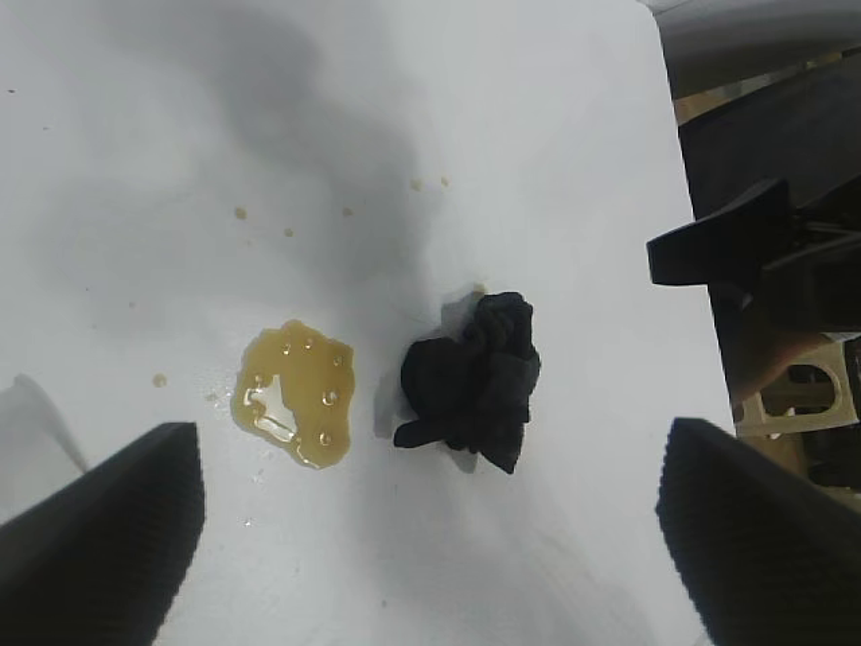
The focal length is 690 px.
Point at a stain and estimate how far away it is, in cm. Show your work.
Location: (318, 381)
Edge pixels: (275, 444), (326, 338)
Size in pixels = √((326 − 275)² + (444 − 338)²) = 118 px
Actual size ≈ 5.5 cm
Depth = focal length × actual size ÷ size in pixels = 690 × 5.5 ÷ 118 = 32.2 cm
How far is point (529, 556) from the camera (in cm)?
42.8
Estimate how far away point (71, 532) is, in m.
0.08
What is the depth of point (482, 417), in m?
0.36
